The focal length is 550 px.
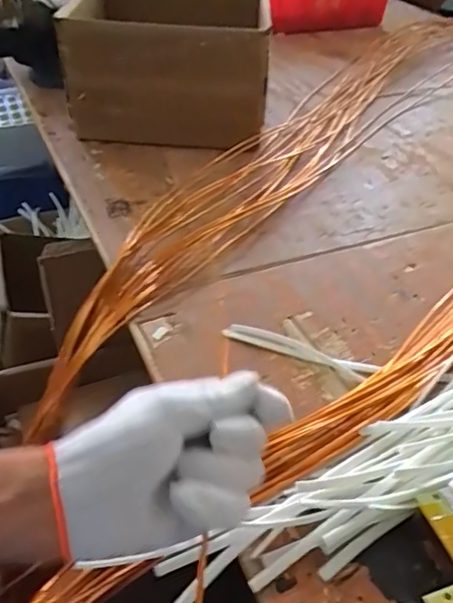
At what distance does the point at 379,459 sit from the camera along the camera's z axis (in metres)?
0.452

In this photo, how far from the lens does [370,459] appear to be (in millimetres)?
456

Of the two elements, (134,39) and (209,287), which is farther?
(134,39)

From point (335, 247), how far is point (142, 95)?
1.237 feet

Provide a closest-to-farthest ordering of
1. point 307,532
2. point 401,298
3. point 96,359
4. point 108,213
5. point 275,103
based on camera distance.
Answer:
point 307,532, point 96,359, point 401,298, point 108,213, point 275,103

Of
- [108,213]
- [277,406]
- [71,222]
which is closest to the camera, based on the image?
[277,406]

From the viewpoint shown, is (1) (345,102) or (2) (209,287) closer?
(2) (209,287)

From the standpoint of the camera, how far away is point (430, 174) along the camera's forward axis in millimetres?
929

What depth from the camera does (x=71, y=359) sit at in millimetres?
615

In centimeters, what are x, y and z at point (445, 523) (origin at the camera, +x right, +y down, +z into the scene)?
(16.3, 16.6, 40.1)

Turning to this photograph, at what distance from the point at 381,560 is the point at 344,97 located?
0.947 meters

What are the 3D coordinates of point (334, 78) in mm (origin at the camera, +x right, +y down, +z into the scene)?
(231, -475, 1219)

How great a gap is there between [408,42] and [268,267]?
992 mm

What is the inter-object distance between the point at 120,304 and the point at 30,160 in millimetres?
1144

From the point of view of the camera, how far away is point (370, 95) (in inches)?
45.24

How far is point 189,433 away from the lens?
1.025 feet

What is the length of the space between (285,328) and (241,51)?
451 mm

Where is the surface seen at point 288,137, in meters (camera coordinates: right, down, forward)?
(0.106, -0.275, 0.957)

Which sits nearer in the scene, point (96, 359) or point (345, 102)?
point (96, 359)

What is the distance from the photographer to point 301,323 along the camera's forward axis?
61.4cm

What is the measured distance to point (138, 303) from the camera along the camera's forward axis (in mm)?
622

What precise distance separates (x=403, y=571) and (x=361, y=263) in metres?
0.400

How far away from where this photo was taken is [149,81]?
0.842 metres
